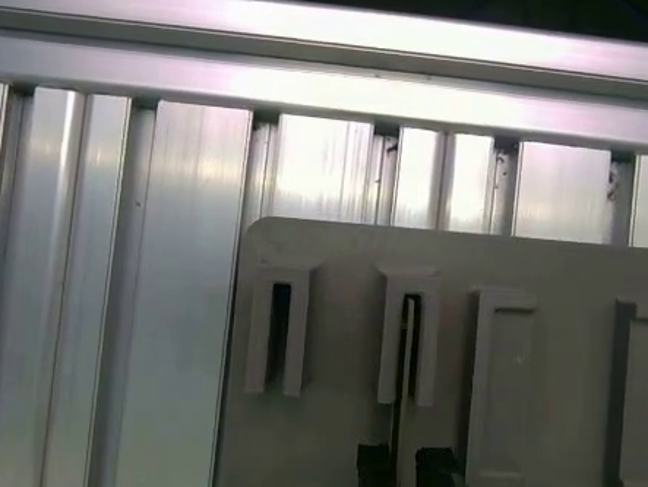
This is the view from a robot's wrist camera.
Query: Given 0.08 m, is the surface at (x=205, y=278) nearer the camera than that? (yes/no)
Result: No
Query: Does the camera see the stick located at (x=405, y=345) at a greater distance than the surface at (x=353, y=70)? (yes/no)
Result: No
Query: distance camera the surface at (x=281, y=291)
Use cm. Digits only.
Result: 17.4
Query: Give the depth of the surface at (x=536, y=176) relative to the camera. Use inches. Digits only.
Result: 7.4
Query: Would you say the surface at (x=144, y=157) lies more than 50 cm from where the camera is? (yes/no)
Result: No
